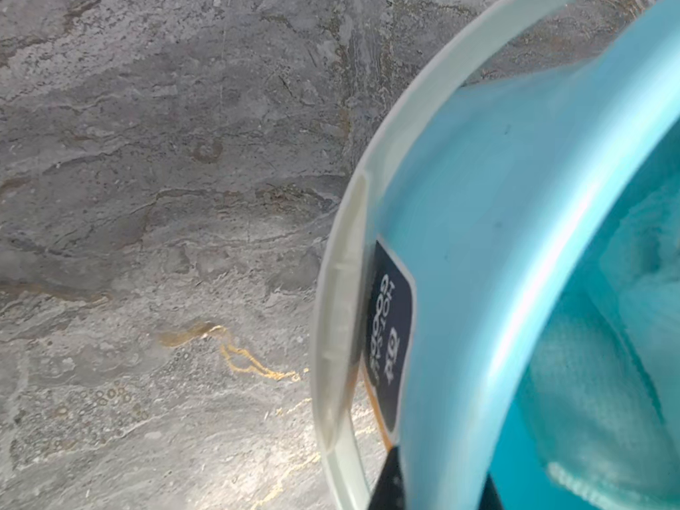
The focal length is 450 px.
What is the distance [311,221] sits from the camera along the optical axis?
25.4 centimetres

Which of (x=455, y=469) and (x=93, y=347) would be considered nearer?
(x=455, y=469)

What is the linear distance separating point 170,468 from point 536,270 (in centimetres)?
23.8

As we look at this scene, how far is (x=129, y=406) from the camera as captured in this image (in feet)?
0.809

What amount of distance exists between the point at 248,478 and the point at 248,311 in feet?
0.263

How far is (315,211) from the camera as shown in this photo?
0.254 m

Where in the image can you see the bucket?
(474, 176)

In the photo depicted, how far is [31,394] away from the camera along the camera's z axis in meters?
0.243

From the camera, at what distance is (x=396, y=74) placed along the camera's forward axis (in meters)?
0.259

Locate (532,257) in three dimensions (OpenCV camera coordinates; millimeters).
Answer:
(27, 0, 58)

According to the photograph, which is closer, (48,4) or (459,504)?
(459,504)

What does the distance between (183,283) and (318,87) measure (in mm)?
119

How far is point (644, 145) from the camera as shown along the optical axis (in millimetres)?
54

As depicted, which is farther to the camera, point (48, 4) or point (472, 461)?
point (48, 4)

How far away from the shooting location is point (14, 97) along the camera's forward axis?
236 mm

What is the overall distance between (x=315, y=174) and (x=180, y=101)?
0.073 m

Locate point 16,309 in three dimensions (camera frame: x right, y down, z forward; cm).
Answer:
(-14.0, 2.1, 24.0)

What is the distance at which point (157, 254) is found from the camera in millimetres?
246
